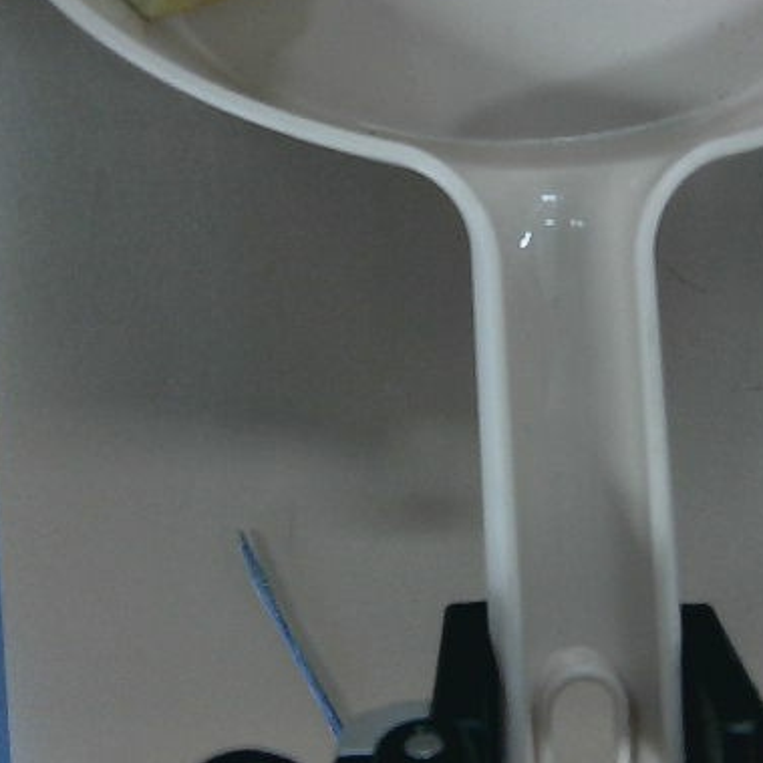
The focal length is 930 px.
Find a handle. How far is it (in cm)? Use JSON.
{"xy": [584, 594], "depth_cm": 15.2}
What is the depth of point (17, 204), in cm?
23.9
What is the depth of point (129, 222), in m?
0.24
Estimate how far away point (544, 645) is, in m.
0.15
